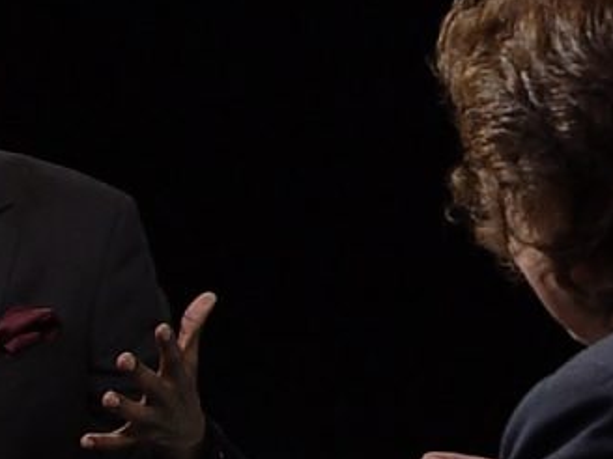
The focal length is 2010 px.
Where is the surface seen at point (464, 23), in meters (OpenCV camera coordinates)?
(0.11, -0.14, 1.38)

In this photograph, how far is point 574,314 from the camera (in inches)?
52.5

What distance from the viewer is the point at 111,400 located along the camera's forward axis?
8.41 feet

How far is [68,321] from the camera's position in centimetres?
309

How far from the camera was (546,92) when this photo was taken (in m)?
1.25

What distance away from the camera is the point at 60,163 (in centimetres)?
454

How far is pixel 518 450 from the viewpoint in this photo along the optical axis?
1.18 meters

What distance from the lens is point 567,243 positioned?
127 centimetres

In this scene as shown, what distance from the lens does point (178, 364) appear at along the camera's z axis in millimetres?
2655

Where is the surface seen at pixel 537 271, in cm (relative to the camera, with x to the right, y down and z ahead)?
(15, 3, 134)

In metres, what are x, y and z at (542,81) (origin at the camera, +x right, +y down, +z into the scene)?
(0.15, -0.09, 1.25)

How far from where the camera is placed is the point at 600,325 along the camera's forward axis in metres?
1.34
